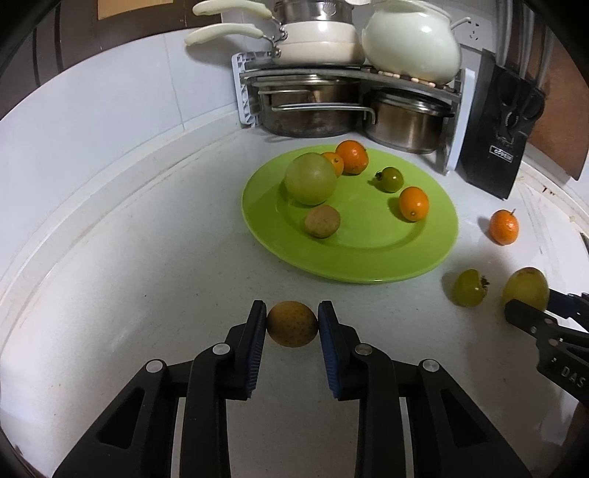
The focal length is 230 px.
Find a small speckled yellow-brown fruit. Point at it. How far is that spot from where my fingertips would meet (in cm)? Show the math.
Where the fingertips would meet: at (291, 308), depth ≈ 13.1 cm
Small speckled yellow-brown fruit: at (292, 324), depth ≈ 11.0 cm
Forward = object depth − fingertip depth = 11.0 − 13.1 = -2.1 cm
Right of the fingertips ≈ 0.0 cm
Down from the fingertips ≈ 0.3 cm
Distance = √(forward² + right² + down²) = √((-2.1)² + 0.0² + 0.3²) = 2.1 cm
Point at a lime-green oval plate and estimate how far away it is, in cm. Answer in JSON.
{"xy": [368, 265], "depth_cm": 15.7}
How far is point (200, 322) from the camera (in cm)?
15.0
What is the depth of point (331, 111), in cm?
32.2
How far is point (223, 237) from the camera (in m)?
0.208
